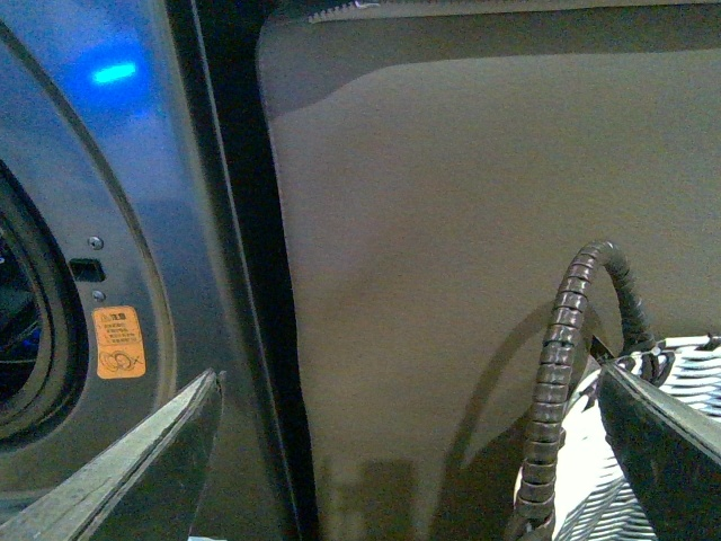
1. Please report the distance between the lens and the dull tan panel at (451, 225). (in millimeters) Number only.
253
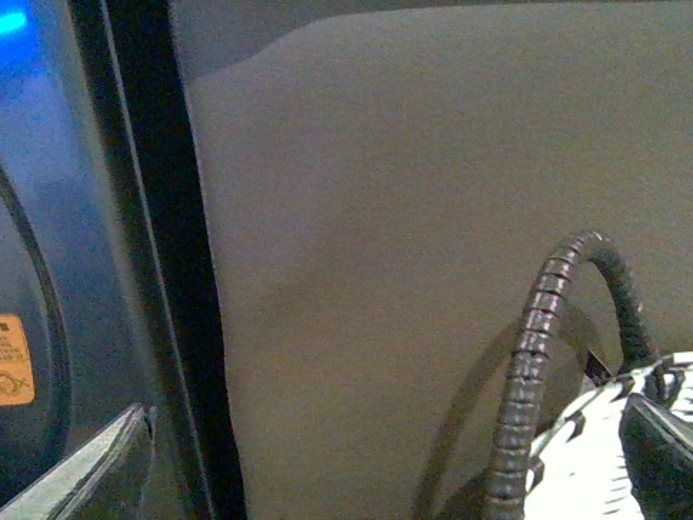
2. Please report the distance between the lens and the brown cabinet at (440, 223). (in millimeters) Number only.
263
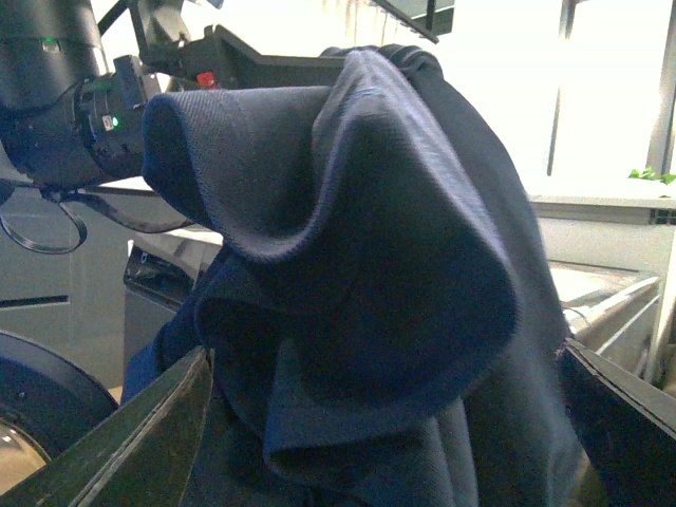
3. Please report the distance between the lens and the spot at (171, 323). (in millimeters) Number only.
157
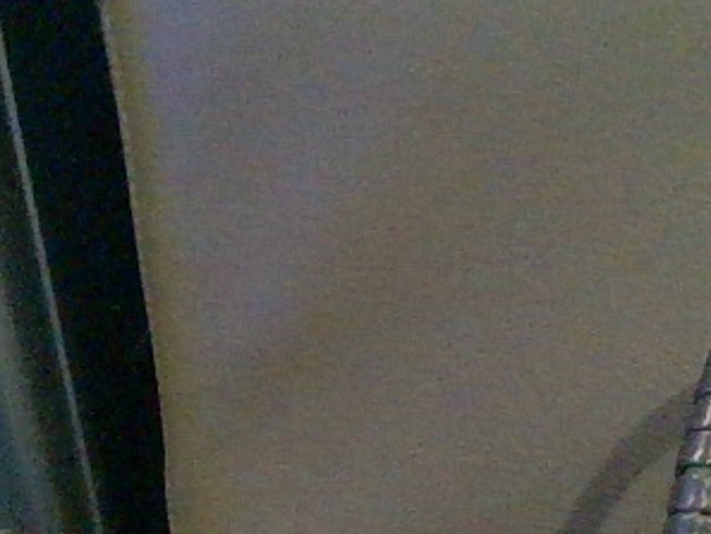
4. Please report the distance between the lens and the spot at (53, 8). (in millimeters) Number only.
253
